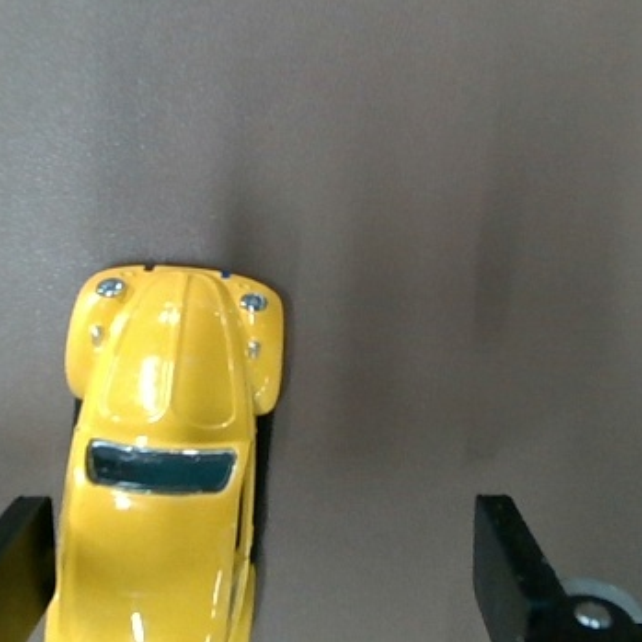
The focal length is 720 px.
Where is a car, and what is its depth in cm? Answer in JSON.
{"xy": [162, 473], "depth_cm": 14.3}
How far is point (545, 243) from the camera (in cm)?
18.3
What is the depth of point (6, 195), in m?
0.170
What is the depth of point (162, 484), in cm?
14.2
